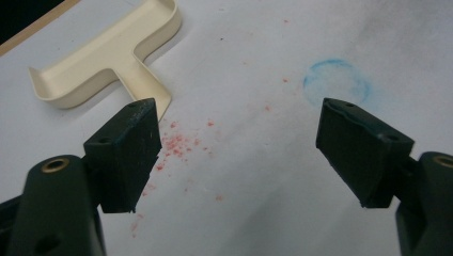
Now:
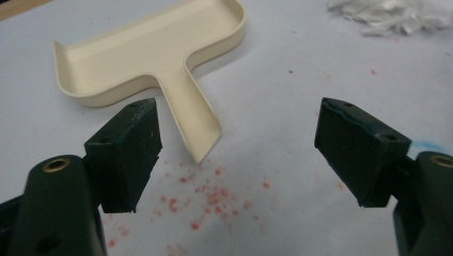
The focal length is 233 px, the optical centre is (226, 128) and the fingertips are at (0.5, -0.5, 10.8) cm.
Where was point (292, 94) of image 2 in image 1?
[224, 55]
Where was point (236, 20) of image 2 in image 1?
[171, 11]
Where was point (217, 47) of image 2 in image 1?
[158, 35]
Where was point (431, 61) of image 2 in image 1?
[329, 1]
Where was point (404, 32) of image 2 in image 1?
out of view
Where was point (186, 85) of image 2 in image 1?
[141, 72]
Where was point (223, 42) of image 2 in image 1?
[163, 29]
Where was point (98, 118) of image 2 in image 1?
[75, 116]
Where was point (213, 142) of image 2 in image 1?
[166, 105]
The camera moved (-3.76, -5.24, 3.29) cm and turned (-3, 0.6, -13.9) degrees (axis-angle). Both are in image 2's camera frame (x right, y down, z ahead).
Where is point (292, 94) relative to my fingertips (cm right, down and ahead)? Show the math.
Same point in image 1: (224, 55)
Lens distortion: small
Corrected for the turn = (224, 55) rotated by (3, -0.6, 13.9) degrees = (241, 43)
Shift in x = 241 − 292 = -51 px
Pixels from centre = 241 − 226 = 15 px
Depth = (focal length × move right − pixels from centre × move ahead) ÷ shift = (233 × (-3.76) − 15 × 3.29) ÷ (-51) = (-876.08 − 49.35) ÷ (-51) = -925.43 ÷ (-51) = 18.1 cm
Right of the camera = (x − centre x) × depth ÷ focal length = (292 − 226) × 18.1 ÷ 233 = 5.1 cm
Down from the camera = (y − centre y) × depth ÷ focal length = (94 − 128) × 18.1 ÷ 233 = -2.6 cm
Offset = (right, down, depth) − fingertips = (5.1, -2.6, 18.1) − (0.5, -0.5, 10.8) = (4.6, -2.1, 7.3) cm
Between the fingers? no
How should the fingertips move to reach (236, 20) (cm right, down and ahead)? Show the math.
Same point in image 1: (171, 11)
Lens distortion: small
Corrected for the turn = (171, 11) rotated by (3, -0.6, 13.9) degrees = (199, -15)
Shift in x = 199 − 236 = -37 px
Pixels from centre = 199 − 226 = -27 px
Depth = (focal length × move right − pixels from centre × move ahead) ÷ shift = (233 × (-3.76) − (-27) × 3.29) ÷ (-37) = (-876.08 − (-88.83)) ÷ (-37) = -787.25 ÷ (-37) = 21.3 cm
Right of the camera = (x − centre x) × depth ÷ focal length = (236 − 226) × 21.3 ÷ 233 = 0.9 cm
Down from the camera = (y − centre y) × depth ÷ focal length = (20 − 128) × 21.3 ÷ 233 = -9.9 cm
Offset = (right, down, depth) − fingertips = (0.9, -9.9, 21.3) − (0.5, -0.5, 10.8) = (0.4, -9.4, 10.5) cm
Between the fingers? no
